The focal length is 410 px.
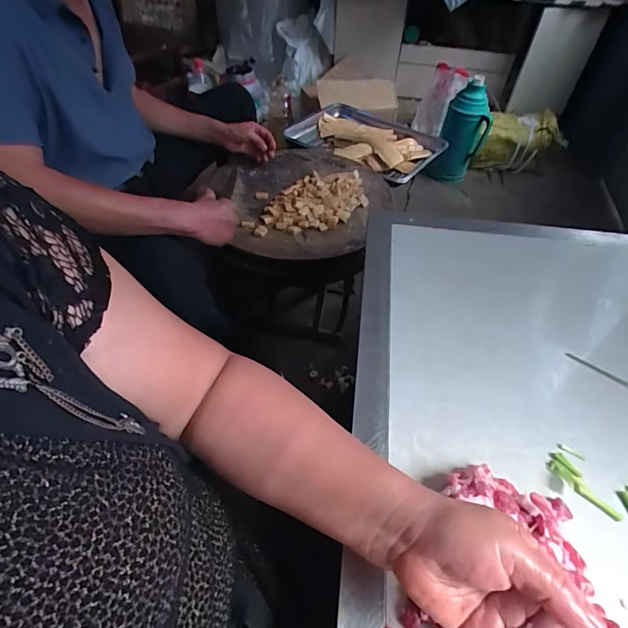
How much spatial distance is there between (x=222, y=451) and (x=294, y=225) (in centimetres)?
62.6

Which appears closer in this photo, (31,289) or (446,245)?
(31,289)

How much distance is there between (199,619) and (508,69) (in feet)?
6.338

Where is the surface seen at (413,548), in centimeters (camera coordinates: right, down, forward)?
(6.5, 15.3, 26.4)

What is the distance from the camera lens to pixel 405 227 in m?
0.635

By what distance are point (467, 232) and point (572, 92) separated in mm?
1490

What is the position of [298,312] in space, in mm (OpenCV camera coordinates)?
(-43, -4, 1157)

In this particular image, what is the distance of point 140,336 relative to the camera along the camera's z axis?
10.70 inches

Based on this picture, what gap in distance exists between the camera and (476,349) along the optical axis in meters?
0.498

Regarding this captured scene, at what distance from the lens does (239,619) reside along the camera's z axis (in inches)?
13.39

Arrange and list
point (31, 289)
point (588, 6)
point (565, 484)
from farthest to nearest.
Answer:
point (588, 6) > point (565, 484) > point (31, 289)

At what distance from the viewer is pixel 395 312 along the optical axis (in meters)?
0.528

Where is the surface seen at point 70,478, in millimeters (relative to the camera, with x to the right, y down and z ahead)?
(-124, 84, 206)

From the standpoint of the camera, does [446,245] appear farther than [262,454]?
Yes

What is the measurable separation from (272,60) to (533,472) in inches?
71.62

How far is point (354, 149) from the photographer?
3.655ft

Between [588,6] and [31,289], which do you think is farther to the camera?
[588,6]

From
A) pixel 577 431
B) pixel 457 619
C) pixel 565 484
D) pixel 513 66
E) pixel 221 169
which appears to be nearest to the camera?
pixel 457 619

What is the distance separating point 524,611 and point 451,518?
7.1 cm

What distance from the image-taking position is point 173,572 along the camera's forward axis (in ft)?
0.797

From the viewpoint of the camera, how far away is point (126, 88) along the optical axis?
31.60 inches

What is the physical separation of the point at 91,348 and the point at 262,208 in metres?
0.706

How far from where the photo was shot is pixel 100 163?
2.411 feet
